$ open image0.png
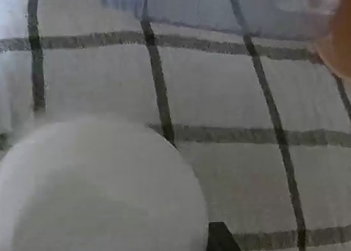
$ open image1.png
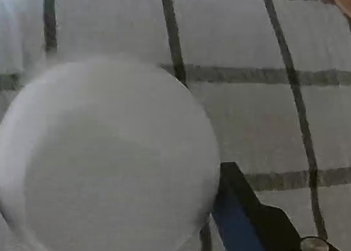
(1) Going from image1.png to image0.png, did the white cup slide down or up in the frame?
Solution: Down
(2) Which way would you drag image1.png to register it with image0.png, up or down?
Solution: Down
